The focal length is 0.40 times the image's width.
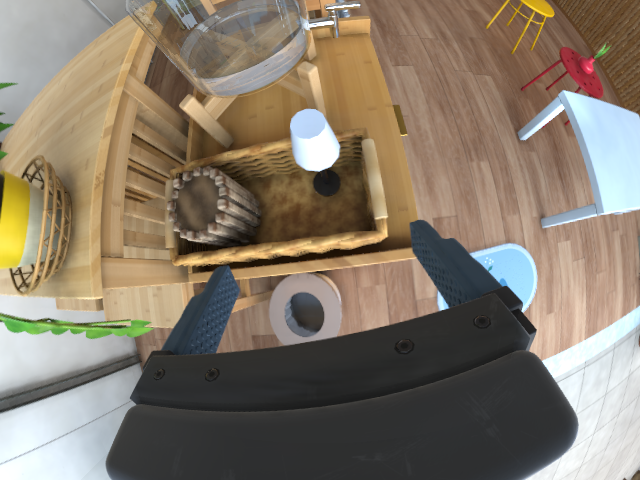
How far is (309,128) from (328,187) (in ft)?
0.591

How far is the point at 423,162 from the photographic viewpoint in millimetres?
1159

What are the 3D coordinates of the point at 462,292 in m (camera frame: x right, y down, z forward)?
(0.053, 0.019, 0.085)

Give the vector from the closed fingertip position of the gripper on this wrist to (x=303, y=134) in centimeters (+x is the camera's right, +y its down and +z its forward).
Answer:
(-1.5, -10.7, 6.9)

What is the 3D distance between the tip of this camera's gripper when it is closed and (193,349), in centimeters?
8.6

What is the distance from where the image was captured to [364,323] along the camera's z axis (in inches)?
44.28

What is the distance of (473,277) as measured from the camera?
0.085 meters

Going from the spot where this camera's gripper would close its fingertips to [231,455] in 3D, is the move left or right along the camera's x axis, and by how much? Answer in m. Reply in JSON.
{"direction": "left", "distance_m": 0.017}

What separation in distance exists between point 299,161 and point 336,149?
4.2cm

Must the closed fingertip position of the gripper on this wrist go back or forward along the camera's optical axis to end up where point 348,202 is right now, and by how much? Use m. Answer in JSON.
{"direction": "forward", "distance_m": 0.249}

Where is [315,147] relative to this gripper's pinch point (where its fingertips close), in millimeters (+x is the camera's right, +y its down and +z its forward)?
(-4, -99, 83)

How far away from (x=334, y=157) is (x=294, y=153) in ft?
0.142

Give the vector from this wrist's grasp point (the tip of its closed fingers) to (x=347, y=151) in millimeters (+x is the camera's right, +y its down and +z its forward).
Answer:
(41, -141, 212)

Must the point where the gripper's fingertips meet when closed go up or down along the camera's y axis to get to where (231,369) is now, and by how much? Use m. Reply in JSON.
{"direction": "down", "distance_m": 0.023}

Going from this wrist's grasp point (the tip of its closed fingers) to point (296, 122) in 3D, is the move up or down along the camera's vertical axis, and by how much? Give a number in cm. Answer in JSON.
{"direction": "up", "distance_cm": 12.0}

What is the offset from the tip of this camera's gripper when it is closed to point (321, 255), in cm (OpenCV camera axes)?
(0.3, 1.3, 25.1)

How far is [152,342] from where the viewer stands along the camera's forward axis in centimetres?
124.8

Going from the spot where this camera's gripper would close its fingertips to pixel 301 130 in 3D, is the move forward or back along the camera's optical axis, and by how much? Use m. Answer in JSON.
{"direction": "forward", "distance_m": 0.070}

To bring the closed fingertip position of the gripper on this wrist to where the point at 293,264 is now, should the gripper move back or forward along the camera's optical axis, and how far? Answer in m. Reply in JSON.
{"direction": "forward", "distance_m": 0.214}

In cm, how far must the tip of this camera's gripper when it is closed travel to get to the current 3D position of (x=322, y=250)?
20.1
